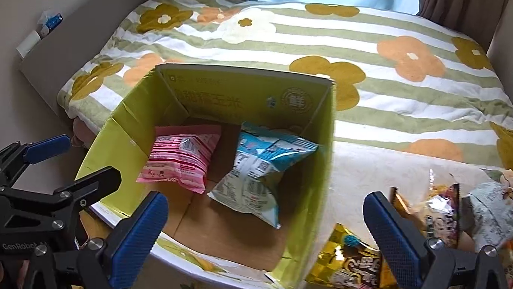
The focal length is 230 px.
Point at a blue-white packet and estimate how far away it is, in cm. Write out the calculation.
Location: (265, 154)
Endpoints: (243, 212), (280, 131)
Span in pixels = sqrt((280 - 243)^2 + (212 - 131)^2) = 89 px
Real span: about 12.1 cm
Depth = focal length * real span / span in pixels = 230 * 12.1 / 89 = 31.3 cm
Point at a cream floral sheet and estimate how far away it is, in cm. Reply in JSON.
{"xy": [417, 87], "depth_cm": 65.3}
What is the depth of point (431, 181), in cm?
29.3
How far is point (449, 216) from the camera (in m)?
0.190
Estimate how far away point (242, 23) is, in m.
0.993
